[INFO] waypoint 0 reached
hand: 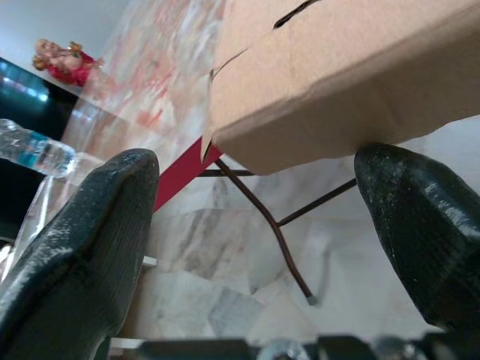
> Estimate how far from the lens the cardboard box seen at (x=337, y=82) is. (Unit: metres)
~0.072 m
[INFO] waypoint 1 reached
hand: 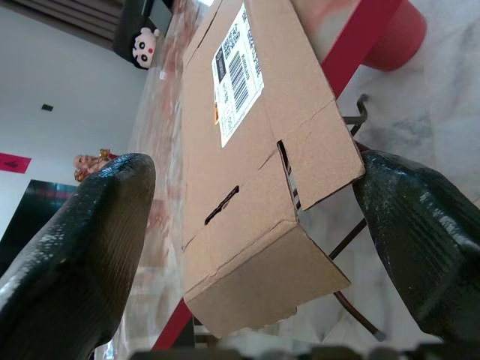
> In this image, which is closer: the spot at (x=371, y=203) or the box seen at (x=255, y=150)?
the spot at (x=371, y=203)
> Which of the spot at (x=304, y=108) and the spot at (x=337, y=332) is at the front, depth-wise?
the spot at (x=304, y=108)
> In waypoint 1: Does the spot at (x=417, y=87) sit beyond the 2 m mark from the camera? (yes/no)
no
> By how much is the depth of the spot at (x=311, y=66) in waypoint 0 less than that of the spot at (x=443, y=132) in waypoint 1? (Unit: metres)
0.722 m
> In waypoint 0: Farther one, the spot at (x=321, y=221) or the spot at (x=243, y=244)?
the spot at (x=243, y=244)
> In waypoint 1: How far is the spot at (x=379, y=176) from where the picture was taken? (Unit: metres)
~0.077 m
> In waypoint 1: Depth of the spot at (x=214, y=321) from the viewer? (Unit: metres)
~0.139 m
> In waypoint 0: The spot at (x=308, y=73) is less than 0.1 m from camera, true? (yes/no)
yes
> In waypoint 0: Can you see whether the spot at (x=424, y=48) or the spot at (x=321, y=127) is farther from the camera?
the spot at (x=321, y=127)
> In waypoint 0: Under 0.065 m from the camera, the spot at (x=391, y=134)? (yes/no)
no
